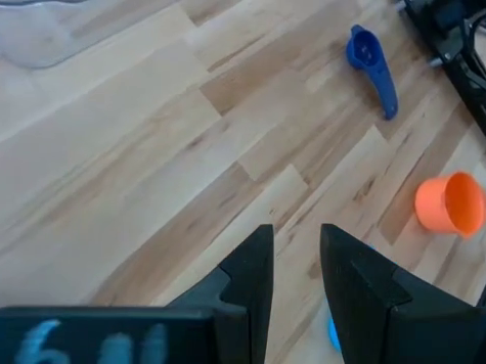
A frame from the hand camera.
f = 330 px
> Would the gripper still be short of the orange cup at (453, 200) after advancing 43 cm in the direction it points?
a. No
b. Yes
a
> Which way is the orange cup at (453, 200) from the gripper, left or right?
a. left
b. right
b
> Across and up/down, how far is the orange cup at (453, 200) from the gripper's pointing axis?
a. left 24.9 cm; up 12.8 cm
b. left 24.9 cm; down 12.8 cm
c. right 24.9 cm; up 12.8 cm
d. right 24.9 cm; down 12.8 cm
d
